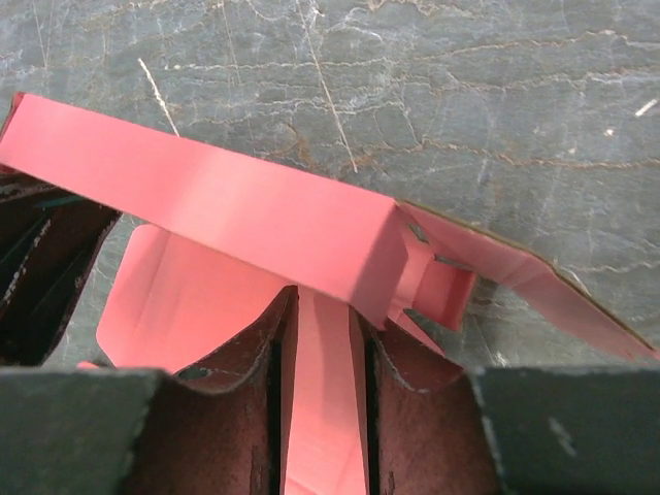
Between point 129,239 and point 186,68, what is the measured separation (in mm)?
92

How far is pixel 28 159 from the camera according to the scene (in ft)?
0.376

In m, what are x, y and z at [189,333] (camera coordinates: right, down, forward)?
(-0.065, 0.040, 0.187)

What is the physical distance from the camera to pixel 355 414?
0.156 m

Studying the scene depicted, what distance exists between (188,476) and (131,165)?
0.081 m

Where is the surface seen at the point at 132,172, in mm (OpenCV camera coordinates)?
(-49, -19, 101)

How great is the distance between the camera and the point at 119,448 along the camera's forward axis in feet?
0.101

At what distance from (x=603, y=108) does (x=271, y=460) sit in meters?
0.153

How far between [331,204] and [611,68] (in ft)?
0.414

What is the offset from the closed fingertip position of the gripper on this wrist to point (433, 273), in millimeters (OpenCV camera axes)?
(41, -9, 1)

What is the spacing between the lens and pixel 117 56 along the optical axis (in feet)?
0.735

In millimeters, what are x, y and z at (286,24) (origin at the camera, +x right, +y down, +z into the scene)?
(-20, -105, 188)

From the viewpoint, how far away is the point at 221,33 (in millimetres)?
201

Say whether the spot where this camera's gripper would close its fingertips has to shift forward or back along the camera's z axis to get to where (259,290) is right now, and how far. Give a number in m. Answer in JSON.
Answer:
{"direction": "forward", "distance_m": 0.029}

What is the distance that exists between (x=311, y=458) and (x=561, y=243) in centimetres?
12.4

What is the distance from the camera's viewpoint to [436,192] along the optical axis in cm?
15.6

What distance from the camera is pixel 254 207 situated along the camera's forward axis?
0.287ft

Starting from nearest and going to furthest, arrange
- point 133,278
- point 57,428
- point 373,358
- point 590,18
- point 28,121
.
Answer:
point 57,428 → point 373,358 → point 28,121 → point 590,18 → point 133,278

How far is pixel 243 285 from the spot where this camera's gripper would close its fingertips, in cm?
4.8

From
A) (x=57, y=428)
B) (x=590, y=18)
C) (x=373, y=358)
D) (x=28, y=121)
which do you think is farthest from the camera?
(x=590, y=18)

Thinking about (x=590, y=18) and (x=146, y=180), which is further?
(x=590, y=18)

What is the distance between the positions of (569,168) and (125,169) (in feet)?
0.467

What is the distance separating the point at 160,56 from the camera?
213 mm

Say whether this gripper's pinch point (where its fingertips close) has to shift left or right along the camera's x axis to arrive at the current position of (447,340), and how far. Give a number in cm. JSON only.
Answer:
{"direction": "right", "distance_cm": 4.6}

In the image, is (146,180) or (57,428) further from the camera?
(146,180)

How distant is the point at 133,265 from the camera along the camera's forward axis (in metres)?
0.201

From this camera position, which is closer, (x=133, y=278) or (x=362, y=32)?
(x=362, y=32)
